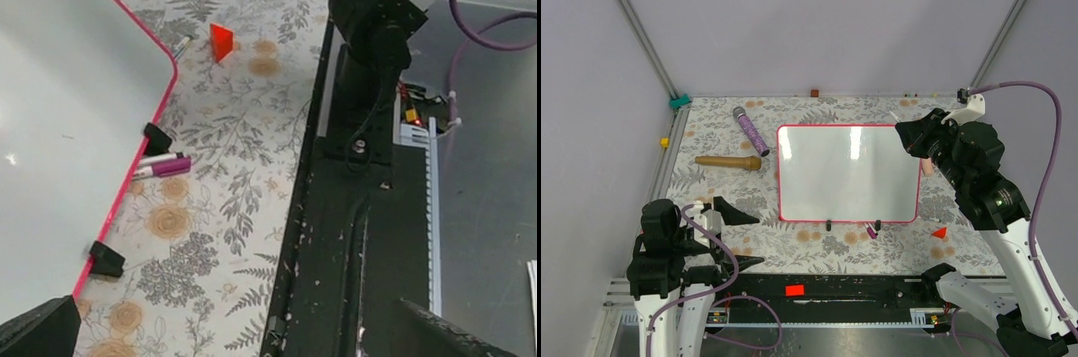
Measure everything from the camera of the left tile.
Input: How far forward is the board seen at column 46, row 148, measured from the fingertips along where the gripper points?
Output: It's 26.6 cm.
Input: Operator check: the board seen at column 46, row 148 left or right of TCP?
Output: I'm going with left.
